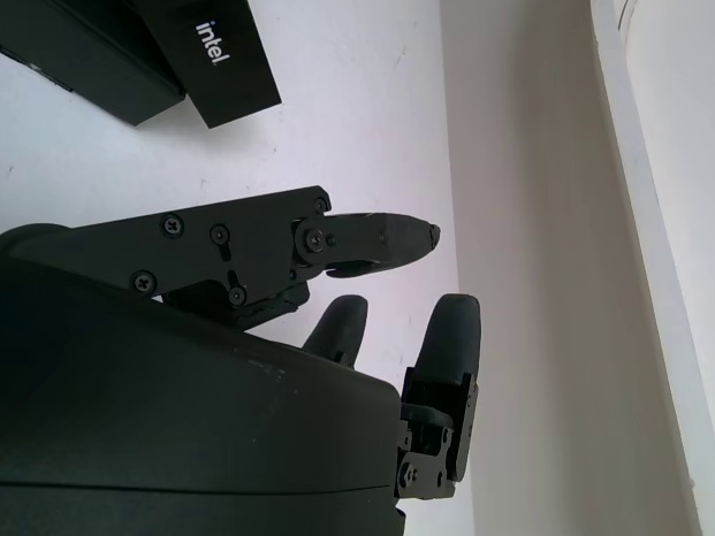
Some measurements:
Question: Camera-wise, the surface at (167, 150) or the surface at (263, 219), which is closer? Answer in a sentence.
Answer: In the comparison between the surface at (167, 150) and the surface at (263, 219), the closer to the camera is the surface at (263, 219).

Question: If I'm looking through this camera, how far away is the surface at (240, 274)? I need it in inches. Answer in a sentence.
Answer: Measured from the camera, the surface at (240, 274) is 3.4 inches away.

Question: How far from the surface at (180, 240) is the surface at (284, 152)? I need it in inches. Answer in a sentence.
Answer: The distance of the surface at (284, 152) from the surface at (180, 240) is about 9.3 inches.

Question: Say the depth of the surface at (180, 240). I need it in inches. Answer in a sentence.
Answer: The distance from the camera to the surface at (180, 240) is 3.1 inches.

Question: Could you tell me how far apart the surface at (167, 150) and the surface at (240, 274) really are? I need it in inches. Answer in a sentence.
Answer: The real-world distance between the surface at (167, 150) and the surface at (240, 274) is approximately 6.4 inches.

